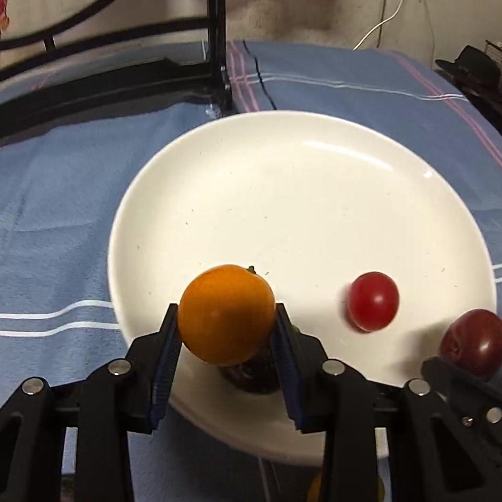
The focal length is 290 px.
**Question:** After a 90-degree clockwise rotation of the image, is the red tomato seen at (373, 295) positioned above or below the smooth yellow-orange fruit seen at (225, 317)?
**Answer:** Below.

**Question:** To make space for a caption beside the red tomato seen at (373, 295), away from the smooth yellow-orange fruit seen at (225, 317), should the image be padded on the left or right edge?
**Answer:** Right.

